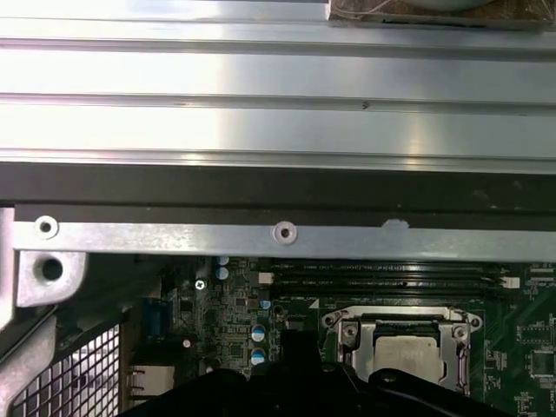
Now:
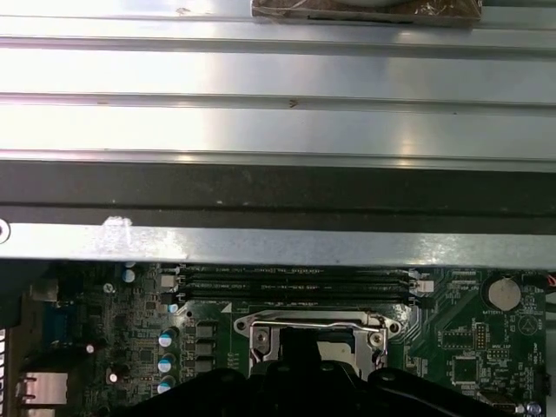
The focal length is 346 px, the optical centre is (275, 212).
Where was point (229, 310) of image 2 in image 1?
[317, 306]
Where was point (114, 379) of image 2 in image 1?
[209, 372]
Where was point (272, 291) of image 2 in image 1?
[358, 287]
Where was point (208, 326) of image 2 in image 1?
[297, 321]
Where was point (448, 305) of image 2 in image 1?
[526, 301]
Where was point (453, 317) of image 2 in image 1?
[531, 312]
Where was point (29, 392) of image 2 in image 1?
[137, 384]
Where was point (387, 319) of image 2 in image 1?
[469, 314]
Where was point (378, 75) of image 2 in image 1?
[450, 78]
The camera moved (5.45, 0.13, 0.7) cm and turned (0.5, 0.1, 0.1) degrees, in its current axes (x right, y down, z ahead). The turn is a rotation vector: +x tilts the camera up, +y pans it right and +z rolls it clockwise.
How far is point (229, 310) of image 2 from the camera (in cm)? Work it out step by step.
In image 1: (317, 306)
Lens distortion: small
Corrected for the turn = (317, 306) rotated by (-0.5, -0.1, -0.1) degrees = (317, 309)
Parallax in x = 317 - 229 = 88 px
Pixels from centre = 317 - 275 = 42 px
Depth = (focal length · move right - pixels from centre · move ahead) / parallax = (346 · 5.45 - 42 · 0.7) / 88 = (1885.7 - 29.4) / 88 = 1856.3 / 88 = 21.1 cm
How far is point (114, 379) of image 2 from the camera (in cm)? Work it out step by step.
In image 1: (209, 372)
Lens distortion: small
Corrected for the turn = (209, 372) rotated by (-0.5, -0.1, -0.1) degrees = (208, 376)
Parallax in x = 208 - 114 = 94 px
Pixels from centre = 208 - 275 = -67 px
Depth = (focal length · move right - pixels from centre · move ahead) / parallax = (346 · 5.45 - (-67) · 0.7) / 94 = (1885.7 - (-46.9)) / 94 = 1932.6 / 94 = 20.6 cm
